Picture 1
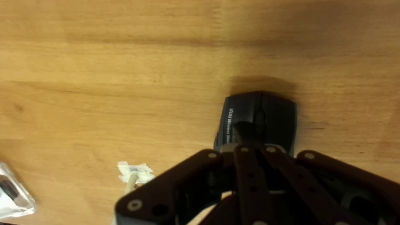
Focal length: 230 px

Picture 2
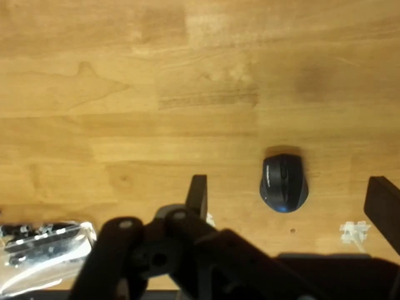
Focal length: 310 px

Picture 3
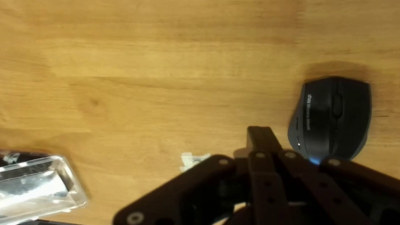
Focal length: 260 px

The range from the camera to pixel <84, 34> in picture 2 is 0.389 m.
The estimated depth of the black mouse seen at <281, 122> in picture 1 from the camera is 0.167 m.
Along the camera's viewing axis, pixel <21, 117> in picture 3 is 0.334 m out.
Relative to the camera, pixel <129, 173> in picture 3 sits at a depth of 0.361 m.
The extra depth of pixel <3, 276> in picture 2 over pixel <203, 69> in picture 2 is 0.195 m.
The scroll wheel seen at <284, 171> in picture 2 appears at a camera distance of 0.410 m.
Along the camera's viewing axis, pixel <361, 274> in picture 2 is 0.084 m out.
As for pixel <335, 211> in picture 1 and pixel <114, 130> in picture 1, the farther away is pixel <114, 130> in picture 1.
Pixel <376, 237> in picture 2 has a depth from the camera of 0.476 m.
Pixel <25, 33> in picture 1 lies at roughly 0.187 m from the camera.
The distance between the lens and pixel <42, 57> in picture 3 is 0.274 m.
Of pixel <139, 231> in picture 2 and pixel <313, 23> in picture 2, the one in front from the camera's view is pixel <139, 231> in picture 2.
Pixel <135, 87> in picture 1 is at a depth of 0.200 m.
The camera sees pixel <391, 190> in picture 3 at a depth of 0.098 m.
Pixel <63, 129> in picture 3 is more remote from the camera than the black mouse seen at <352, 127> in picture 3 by 0.122 m.
